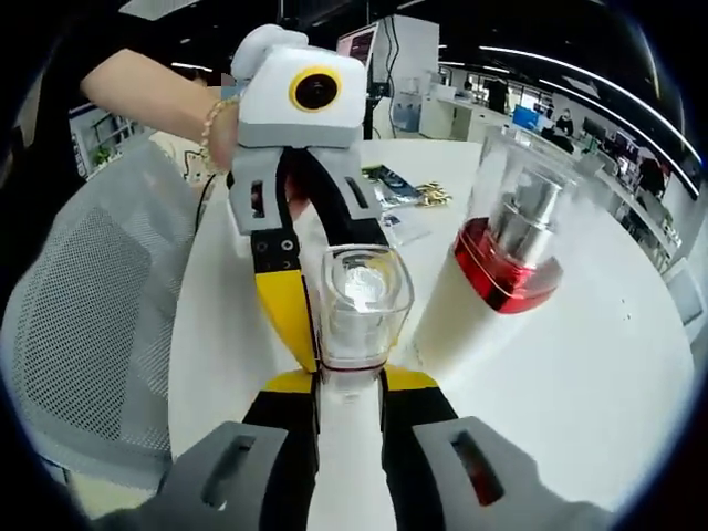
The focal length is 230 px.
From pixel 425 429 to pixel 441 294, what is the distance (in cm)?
5.4

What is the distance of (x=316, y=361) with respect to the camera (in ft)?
0.319

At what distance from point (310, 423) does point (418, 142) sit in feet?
2.358

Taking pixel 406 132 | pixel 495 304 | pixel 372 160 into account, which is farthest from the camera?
pixel 406 132

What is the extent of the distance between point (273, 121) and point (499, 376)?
244 millimetres

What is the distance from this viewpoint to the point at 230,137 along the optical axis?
5.47 inches

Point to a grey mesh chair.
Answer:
(77,332)

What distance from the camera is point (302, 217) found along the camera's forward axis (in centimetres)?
31.3

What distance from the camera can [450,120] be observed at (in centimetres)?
289.2

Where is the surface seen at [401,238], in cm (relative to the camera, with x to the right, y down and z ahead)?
(6.1, -3.4, 27.6)

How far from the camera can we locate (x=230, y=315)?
20.0 cm

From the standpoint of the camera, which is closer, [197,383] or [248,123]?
[248,123]

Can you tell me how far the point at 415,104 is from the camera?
3.142 meters

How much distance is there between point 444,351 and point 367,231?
7.2cm

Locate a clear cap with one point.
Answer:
(356, 301)

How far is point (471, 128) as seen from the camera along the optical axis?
2.258 meters

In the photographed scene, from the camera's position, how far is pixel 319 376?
3.99 inches

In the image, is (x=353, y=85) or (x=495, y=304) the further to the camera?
(x=353, y=85)

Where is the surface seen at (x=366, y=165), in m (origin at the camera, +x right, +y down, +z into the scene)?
(0.033, -0.208, 0.449)
